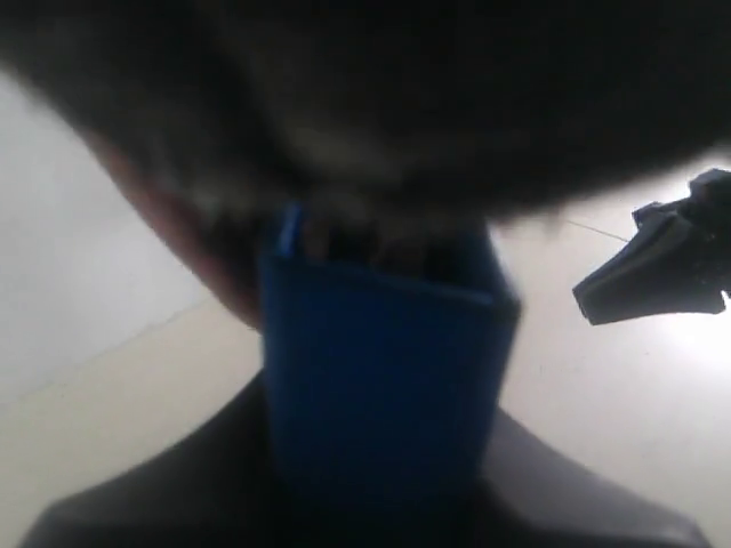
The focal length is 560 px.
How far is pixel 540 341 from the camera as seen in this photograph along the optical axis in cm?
63.6

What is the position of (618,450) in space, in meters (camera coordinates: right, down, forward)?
(0.228, 0.180, 0.506)

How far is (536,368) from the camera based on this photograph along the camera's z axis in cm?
59.9

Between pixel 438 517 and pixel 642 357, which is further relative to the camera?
pixel 642 357

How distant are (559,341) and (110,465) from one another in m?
0.47

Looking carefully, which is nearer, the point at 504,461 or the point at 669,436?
the point at 504,461

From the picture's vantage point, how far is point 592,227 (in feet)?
2.85

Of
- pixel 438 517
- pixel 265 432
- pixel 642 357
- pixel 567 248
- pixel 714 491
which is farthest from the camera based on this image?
pixel 567 248

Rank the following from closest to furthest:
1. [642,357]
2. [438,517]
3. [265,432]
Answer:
[438,517] < [265,432] < [642,357]

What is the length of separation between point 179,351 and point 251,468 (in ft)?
2.01

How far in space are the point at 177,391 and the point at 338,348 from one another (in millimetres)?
572

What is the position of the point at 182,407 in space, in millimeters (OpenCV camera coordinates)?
(-180, 158, 563)

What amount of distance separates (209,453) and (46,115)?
50.3 centimetres

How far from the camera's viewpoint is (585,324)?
662 millimetres

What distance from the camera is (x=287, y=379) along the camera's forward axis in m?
0.07

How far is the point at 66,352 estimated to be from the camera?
578 mm

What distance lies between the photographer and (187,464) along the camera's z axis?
0.07 m

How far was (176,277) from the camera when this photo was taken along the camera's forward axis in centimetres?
65.9

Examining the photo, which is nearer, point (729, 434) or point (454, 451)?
point (454, 451)

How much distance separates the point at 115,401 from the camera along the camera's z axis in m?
0.57

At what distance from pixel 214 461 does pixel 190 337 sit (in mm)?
626

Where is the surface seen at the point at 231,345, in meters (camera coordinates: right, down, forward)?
(-0.151, 0.111, 0.646)
